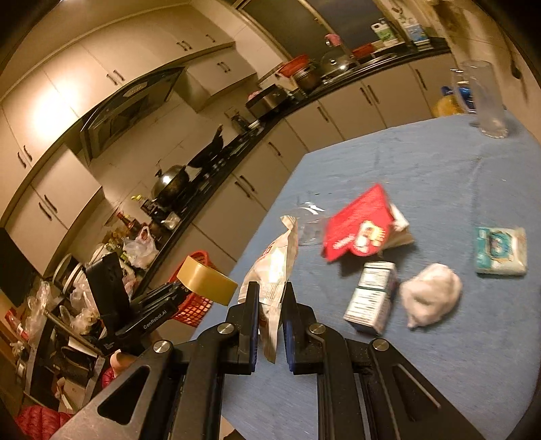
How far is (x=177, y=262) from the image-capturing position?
0.94m

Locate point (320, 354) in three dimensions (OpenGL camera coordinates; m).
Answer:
(0.020, -0.044, -0.066)

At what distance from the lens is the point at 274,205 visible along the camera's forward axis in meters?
0.55

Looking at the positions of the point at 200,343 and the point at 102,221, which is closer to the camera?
the point at 200,343

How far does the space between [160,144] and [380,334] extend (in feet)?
5.67

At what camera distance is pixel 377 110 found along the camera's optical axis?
1.07 m

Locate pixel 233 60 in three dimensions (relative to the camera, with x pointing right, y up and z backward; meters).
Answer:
(-0.324, 1.702, -1.482)

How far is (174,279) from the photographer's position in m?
0.55

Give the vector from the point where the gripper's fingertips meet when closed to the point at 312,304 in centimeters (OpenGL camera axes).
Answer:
(6.4, -6.3, -14.7)

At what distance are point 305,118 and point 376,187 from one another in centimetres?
142.1

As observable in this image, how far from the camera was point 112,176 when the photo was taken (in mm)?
1130

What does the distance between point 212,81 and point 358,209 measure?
1.74 m

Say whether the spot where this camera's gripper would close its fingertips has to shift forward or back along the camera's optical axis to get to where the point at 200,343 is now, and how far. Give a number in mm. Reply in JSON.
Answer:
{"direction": "back", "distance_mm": 62}

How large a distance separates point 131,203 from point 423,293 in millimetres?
1566

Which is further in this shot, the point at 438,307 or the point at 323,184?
the point at 323,184

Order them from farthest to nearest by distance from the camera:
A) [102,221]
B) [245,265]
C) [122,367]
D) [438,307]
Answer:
[102,221] > [245,265] > [122,367] > [438,307]

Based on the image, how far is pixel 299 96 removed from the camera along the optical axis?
1.31 metres

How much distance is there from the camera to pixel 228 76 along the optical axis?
56.98 inches

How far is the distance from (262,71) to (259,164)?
4.103 ft

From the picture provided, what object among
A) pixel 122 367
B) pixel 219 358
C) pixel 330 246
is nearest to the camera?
pixel 219 358

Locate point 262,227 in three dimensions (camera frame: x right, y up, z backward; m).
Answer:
(-0.010, 0.017, -0.513)

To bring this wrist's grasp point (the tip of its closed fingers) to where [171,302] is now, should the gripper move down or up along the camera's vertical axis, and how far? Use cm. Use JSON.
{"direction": "down", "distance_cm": 4.3}

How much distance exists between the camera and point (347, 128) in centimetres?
130.8

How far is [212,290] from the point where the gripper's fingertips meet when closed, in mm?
110

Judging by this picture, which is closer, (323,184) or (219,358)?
(219,358)

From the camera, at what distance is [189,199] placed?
120.0cm

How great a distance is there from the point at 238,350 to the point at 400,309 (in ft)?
0.67
